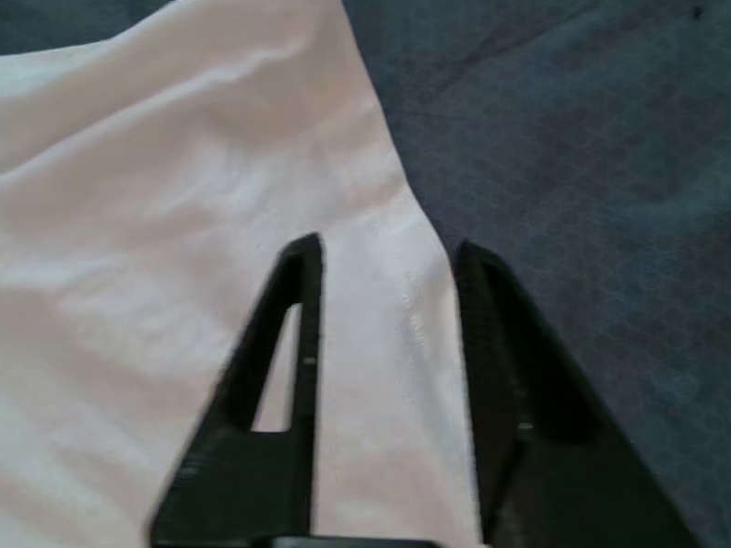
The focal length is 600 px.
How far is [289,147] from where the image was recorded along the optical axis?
0.706ft

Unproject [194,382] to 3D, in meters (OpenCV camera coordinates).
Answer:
(-0.063, 0.040, 0.213)

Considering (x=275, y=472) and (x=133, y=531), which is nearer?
(x=275, y=472)

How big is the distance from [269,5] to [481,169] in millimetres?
100

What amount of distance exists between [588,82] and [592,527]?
0.673 ft

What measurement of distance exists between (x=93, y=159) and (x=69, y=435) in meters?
0.104

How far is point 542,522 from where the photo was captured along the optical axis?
0.233 ft

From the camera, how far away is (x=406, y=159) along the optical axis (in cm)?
23.8

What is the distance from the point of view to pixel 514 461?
83mm

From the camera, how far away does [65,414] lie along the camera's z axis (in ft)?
0.722

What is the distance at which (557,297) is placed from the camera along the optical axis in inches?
8.95

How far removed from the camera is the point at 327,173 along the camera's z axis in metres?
0.221

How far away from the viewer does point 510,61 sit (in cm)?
23.8

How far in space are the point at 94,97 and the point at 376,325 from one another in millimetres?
135

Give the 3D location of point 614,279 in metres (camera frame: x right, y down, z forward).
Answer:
(0.093, 0.002, 0.227)

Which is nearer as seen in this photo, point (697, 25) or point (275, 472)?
point (275, 472)

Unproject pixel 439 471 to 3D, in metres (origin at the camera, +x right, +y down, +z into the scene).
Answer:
(0.025, 0.067, 0.203)

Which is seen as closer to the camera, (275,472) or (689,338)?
(275,472)

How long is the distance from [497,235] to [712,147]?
0.286ft

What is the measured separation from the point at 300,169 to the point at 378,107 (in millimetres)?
43

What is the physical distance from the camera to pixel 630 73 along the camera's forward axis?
0.234 m
